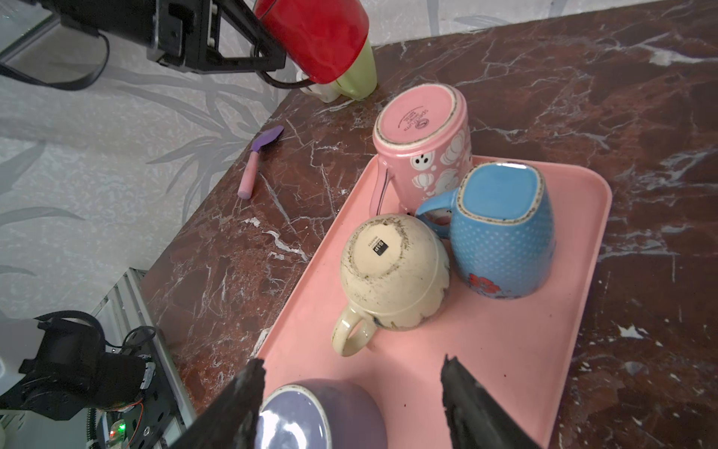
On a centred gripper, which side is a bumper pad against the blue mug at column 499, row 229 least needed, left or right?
Left.

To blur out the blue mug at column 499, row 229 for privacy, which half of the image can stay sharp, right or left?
Left.

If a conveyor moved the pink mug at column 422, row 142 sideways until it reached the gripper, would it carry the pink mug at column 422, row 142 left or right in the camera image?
Left.

